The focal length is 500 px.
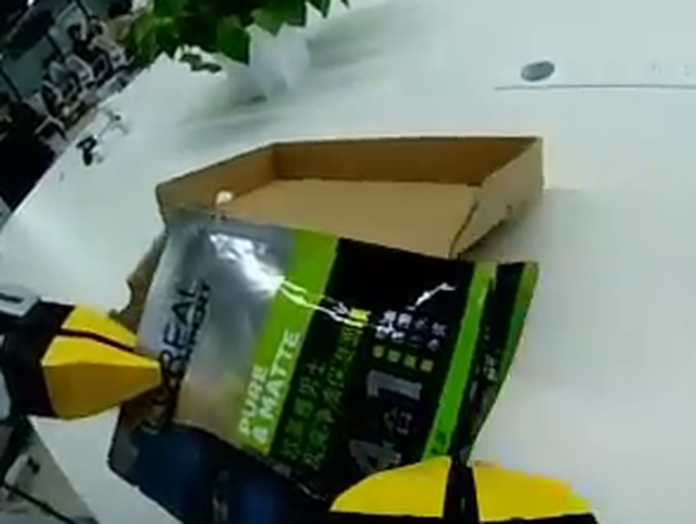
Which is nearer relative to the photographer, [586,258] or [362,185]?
[586,258]

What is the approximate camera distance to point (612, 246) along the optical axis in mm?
302

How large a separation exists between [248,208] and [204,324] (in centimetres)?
28.0

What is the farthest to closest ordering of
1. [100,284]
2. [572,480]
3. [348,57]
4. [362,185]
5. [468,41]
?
1. [348,57]
2. [100,284]
3. [468,41]
4. [362,185]
5. [572,480]

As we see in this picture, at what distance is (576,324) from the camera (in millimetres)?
283

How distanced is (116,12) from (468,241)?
277.17 inches

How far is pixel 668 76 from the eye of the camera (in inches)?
15.01

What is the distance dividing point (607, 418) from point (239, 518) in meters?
0.196

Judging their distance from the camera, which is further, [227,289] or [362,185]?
[362,185]

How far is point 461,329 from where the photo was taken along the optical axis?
0.134 metres

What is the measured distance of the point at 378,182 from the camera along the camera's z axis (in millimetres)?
447

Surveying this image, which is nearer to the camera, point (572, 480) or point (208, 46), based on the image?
point (572, 480)

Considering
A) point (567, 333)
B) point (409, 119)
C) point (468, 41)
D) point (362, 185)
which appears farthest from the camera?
point (468, 41)

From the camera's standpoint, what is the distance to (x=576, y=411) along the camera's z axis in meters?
0.248

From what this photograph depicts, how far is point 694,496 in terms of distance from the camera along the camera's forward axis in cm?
18.2

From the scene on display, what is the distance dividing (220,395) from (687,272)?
0.276 meters

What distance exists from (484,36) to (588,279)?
0.431m

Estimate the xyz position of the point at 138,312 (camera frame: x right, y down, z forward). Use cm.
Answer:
(-19.0, 4.5, 41.6)

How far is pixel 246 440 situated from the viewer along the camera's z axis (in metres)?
0.157

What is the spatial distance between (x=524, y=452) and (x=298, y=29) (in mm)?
740

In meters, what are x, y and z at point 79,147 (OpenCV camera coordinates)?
(-0.869, -0.339, 1.383)

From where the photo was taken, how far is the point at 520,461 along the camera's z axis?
0.248 metres

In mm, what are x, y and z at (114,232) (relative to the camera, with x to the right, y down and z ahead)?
(-388, -44, 755)
